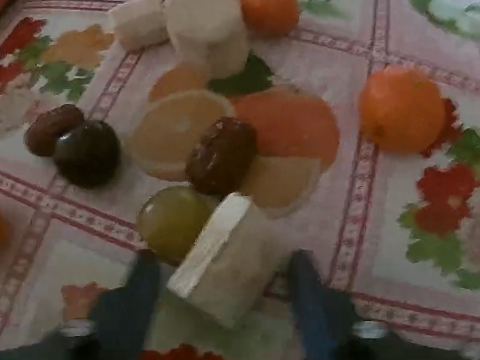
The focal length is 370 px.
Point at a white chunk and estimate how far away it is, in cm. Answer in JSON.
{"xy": [204, 19], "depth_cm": 15.1}
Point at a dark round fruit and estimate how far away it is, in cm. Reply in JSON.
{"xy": [88, 150], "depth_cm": 13.5}
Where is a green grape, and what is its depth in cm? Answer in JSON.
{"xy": [171, 220], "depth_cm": 12.1}
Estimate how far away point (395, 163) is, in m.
0.14
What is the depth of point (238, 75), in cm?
17.0
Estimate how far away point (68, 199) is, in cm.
14.6
